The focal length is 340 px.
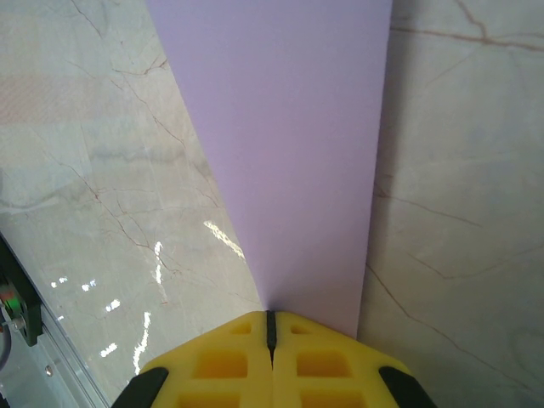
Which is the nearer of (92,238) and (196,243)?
(196,243)

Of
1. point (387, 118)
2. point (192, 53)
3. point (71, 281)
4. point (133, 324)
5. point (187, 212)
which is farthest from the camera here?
point (71, 281)

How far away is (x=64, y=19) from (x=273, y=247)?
121 millimetres

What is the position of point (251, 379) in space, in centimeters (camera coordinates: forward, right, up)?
(5.9, -0.3, -3.1)

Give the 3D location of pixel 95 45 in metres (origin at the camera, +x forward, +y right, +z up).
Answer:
(0.116, -0.061, 0.056)

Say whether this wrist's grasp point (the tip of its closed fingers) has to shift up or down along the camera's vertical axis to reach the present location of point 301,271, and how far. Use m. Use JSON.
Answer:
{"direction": "up", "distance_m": 0.019}

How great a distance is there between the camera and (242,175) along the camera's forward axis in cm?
8.3

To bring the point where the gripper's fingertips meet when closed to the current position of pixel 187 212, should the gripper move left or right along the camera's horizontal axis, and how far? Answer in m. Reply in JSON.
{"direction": "left", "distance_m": 0.027}

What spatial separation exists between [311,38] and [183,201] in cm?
6.5

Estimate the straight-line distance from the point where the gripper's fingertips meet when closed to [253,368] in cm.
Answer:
3.1

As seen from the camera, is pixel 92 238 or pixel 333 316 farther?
pixel 92 238

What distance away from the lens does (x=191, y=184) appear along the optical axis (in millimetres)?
102

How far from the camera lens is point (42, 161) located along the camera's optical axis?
181mm

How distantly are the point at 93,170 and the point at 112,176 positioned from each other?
1.7cm

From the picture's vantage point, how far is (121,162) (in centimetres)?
12.6

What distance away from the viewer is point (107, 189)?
140 mm

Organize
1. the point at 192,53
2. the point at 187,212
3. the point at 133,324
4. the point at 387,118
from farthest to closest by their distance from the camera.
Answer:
1. the point at 133,324
2. the point at 187,212
3. the point at 192,53
4. the point at 387,118

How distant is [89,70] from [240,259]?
9.2 centimetres

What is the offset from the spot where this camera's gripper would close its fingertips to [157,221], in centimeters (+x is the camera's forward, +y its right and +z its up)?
(2.8, -4.2, 2.9)

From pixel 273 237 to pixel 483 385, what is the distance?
0.051m

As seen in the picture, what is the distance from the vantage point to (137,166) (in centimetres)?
12.0

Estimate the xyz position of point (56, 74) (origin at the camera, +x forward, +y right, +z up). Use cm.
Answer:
(14.2, -9.1, 5.6)

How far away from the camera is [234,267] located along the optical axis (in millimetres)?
100

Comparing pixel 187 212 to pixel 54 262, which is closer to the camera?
pixel 187 212

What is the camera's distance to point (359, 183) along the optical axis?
0.216 ft

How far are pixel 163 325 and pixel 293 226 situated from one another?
3.66 inches

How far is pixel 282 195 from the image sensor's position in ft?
0.251
